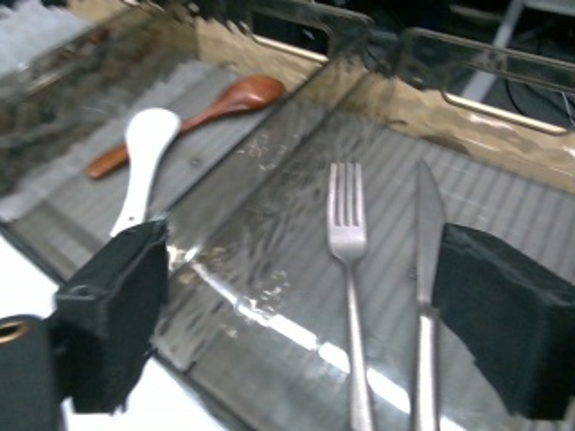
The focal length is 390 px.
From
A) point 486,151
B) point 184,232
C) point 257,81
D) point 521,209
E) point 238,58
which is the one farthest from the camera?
point 238,58

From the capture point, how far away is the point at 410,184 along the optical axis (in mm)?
281

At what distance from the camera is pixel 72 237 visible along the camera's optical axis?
259mm

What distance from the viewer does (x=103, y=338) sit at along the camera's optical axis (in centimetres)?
6.1

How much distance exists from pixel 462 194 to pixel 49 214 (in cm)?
29.2

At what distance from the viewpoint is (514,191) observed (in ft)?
0.90

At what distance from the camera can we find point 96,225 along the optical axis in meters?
0.26

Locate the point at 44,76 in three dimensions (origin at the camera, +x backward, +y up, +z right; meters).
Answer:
(-0.269, 0.101, -0.176)

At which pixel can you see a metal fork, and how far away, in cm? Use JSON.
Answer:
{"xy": [349, 270], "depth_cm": 23.8}

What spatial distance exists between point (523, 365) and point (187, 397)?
0.17 metres

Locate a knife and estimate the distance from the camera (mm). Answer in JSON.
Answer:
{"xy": [424, 252], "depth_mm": 245}

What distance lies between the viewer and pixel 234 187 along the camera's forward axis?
8.16 inches

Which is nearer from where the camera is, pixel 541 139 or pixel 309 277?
pixel 309 277

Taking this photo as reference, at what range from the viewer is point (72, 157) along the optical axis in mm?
305

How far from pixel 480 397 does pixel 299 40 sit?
27.8 centimetres

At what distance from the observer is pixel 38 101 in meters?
0.27

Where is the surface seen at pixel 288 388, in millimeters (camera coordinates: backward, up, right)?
(-198, -88, 0)

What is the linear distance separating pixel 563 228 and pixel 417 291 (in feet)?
0.35

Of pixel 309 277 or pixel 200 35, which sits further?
pixel 200 35
